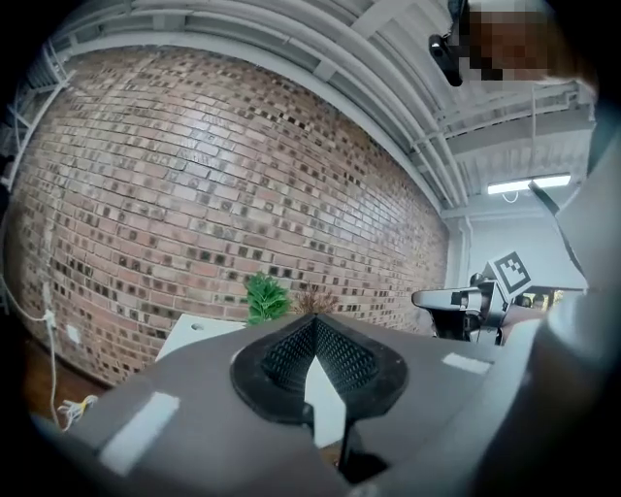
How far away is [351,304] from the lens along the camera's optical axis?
97.7 cm

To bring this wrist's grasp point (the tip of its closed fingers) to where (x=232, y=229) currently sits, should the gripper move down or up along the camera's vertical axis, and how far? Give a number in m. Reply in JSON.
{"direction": "up", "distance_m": 0.122}

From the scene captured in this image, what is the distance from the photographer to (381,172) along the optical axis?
3.835 feet

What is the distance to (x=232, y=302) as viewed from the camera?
1.981 ft

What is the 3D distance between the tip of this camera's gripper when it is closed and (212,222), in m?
0.656

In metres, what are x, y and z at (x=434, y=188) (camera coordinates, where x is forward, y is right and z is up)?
(1.959, 2.027, 0.940)

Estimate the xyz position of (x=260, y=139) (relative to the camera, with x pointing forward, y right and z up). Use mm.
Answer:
(653, -280, 559)

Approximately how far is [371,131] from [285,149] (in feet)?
3.128

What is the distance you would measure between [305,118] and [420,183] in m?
1.708

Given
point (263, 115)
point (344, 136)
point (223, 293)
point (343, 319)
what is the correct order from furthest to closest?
1. point (344, 136)
2. point (263, 115)
3. point (223, 293)
4. point (343, 319)

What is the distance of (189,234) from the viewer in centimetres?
51.4

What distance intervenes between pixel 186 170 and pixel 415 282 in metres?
2.207

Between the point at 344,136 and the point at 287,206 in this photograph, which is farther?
the point at 344,136

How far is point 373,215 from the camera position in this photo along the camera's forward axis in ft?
3.553

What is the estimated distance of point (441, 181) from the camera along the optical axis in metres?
1.570

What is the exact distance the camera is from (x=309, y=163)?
0.801 m

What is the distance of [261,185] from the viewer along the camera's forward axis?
26.33 inches

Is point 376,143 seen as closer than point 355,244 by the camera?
No

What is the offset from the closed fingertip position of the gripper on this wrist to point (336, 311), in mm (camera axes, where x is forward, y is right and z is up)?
(796, 142, -383)

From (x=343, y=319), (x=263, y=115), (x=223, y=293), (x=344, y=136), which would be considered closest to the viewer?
(x=343, y=319)

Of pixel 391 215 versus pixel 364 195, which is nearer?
pixel 364 195

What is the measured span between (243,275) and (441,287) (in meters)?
3.248

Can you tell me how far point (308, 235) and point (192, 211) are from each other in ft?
1.883

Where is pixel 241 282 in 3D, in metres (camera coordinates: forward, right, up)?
(0.627, -0.335, -0.178)

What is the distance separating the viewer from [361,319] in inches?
40.68

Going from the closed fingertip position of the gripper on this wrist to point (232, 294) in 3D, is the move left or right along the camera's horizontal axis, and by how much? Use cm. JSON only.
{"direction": "left", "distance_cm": 38.1}

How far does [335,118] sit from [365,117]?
1.455 feet
